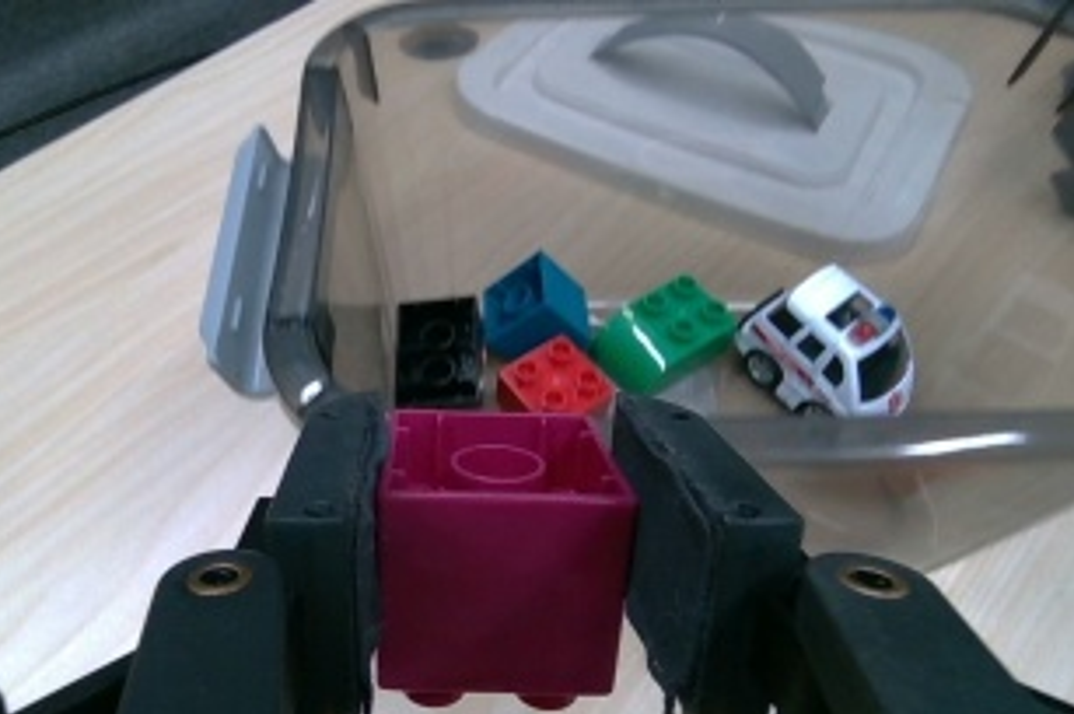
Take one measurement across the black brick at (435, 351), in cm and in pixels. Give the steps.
Physical span ≈ 3.3 cm
Opposite edges: (397, 351), (481, 351)
Span in the image = 481 − 397 = 84 px
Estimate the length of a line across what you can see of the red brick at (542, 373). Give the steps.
Physical span ≈ 4.2 cm
Opposite edges: (503, 367), (613, 386)
Span in the image = √((613 − 503)² + (386 − 367)²) = 112 px
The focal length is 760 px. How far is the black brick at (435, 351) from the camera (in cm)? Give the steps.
Depth = focal length × physical span ÷ span in the image = 760 × 3.3 ÷ 84 = 29.9 cm
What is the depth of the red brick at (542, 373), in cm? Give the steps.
Depth = focal length × physical span ÷ span in the image = 760 × 4.2 ÷ 112 = 28.5 cm
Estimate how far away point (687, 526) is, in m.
0.078
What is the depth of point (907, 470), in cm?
14.9
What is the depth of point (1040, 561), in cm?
26.7
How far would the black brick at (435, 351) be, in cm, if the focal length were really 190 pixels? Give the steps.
Depth = focal length × physical span ÷ span in the image = 190 × 3.3 ÷ 84 = 7.5 cm
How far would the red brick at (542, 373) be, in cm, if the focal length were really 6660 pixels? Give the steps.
Depth = focal length × physical span ÷ span in the image = 6660 × 4.2 ÷ 112 = 249.8 cm
